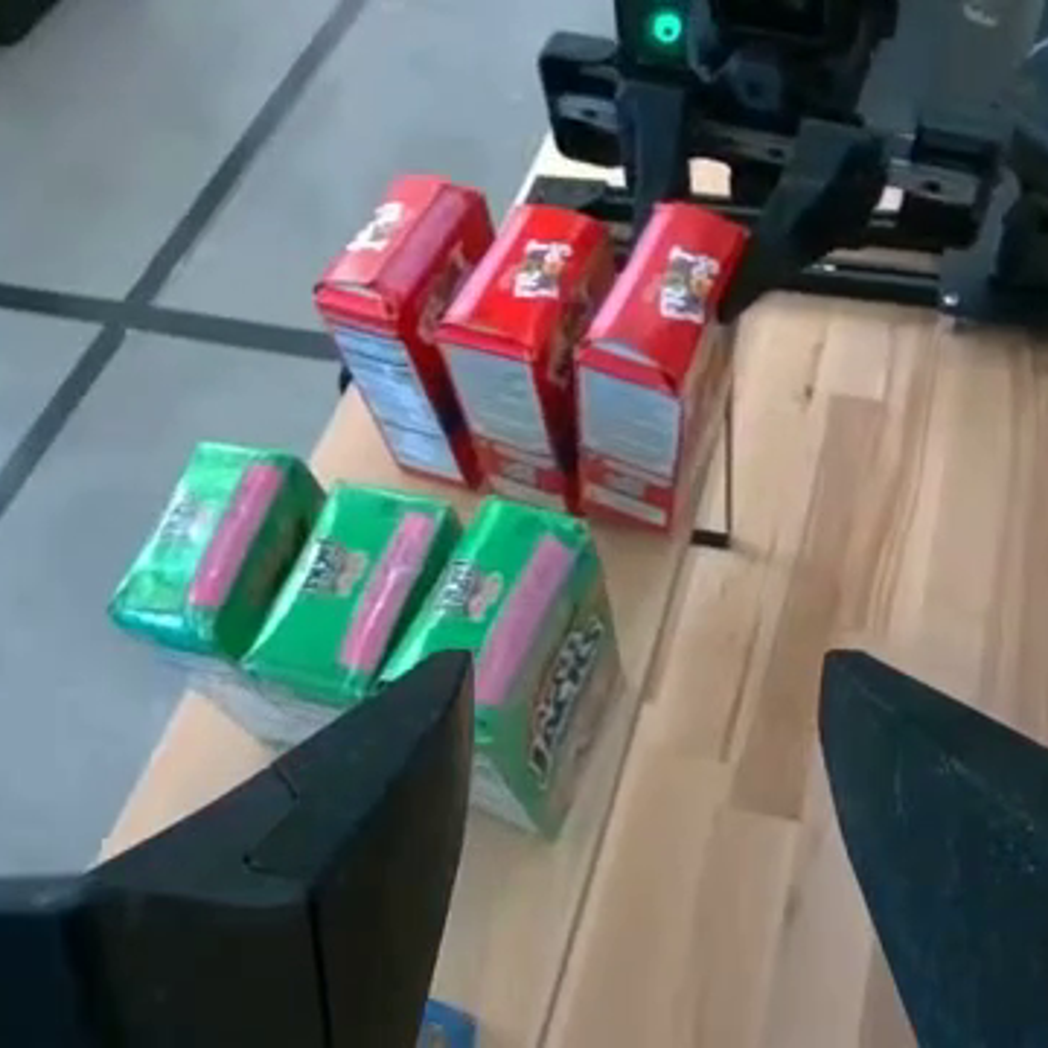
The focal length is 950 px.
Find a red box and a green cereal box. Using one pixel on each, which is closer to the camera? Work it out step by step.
Red box: at (388, 280), depth ≈ 35.9 cm
Green cereal box: at (196, 592), depth ≈ 29.6 cm
Comparison: 29.6 < 35.9
Closer to the camera: green cereal box
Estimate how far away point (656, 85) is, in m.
0.352
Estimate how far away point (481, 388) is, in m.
0.365
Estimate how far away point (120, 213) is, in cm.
230.8
